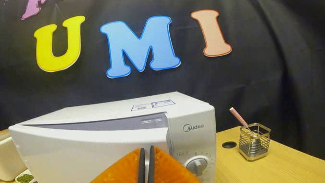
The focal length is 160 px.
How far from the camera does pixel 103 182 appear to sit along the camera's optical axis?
81 mm

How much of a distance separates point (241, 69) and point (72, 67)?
0.81m

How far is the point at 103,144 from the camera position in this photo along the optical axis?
0.15 metres

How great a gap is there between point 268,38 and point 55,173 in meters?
0.99

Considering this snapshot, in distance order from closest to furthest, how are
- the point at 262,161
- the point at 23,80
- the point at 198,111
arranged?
the point at 198,111 → the point at 262,161 → the point at 23,80

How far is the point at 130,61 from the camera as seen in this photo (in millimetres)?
672

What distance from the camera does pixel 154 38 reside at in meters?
0.68

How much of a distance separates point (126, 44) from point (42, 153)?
616 millimetres

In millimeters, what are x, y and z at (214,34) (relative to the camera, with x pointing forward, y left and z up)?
(698, -261, 320)

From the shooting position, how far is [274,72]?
2.104 feet

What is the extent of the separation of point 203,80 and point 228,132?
288 mm

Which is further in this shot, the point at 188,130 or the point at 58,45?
the point at 58,45

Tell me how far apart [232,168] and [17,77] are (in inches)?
42.95

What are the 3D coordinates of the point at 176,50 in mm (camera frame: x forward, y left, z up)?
(688, -68, 215)

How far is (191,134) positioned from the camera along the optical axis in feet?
0.75

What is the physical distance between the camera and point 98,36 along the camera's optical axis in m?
0.66

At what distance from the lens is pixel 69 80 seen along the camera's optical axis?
644mm

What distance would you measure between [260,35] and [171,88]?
0.57 m

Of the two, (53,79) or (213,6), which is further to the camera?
(213,6)

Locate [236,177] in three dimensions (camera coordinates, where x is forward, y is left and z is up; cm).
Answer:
(31.5, -19.6, -25.3)

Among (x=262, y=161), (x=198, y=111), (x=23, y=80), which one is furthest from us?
(x=23, y=80)

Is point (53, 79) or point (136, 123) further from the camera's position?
point (53, 79)

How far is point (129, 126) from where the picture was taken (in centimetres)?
24.6
